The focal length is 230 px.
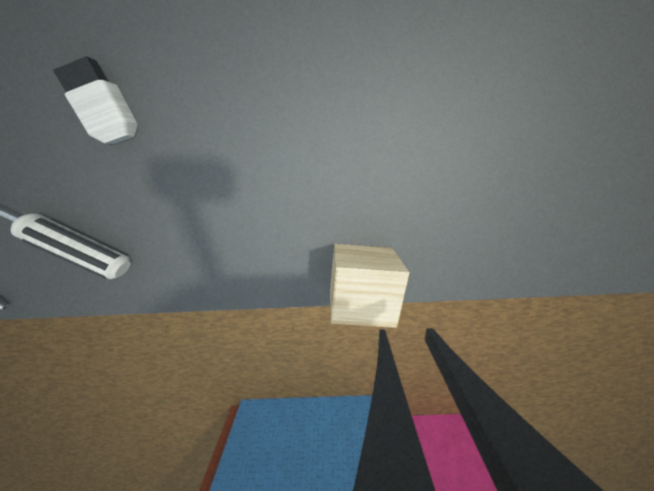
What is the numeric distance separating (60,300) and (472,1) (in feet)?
1.231

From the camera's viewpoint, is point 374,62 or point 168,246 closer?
point 374,62

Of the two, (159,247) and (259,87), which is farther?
(159,247)

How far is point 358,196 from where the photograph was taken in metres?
0.170

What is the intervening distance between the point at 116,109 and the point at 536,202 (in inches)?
11.36

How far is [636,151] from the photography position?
15.8 cm

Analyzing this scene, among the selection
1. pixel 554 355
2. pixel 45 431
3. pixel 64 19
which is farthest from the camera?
pixel 45 431

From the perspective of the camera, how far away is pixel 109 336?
1.287 m

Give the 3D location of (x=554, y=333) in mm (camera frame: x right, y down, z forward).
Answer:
(1256, 484, 1271)

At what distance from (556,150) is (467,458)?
1.808m

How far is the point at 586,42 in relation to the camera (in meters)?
0.137

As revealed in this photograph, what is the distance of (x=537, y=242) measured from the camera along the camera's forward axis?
7.18 inches

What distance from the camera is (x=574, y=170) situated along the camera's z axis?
16.3 cm

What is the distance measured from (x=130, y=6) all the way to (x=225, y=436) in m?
1.772

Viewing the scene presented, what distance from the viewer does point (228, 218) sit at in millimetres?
176

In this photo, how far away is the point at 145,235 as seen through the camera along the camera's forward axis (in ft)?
0.594

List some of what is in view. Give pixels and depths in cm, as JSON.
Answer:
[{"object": "block", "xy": [367, 285], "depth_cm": 14.7}, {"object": "plug", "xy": [96, 101], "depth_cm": 13.7}, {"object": "screwdriver", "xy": [69, 245], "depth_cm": 16.5}]

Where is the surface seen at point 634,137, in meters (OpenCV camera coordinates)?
(0.207, -0.072, 0.155)
